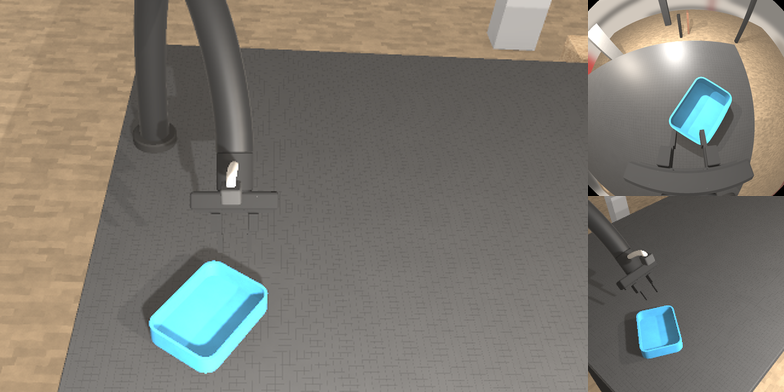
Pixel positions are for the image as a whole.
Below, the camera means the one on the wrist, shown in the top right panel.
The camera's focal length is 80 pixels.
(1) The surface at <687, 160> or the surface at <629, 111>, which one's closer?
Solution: the surface at <687, 160>
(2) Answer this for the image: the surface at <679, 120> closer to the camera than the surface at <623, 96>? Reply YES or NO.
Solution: YES
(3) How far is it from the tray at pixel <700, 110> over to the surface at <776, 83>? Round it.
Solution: 252 cm
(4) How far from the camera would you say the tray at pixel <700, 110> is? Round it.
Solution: 25 cm
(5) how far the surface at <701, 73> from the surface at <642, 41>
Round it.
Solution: 235 cm
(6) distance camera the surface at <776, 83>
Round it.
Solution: 115 cm
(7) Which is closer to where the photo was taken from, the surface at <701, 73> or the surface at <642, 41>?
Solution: the surface at <701, 73>
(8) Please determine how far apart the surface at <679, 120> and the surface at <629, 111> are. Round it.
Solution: 21 cm
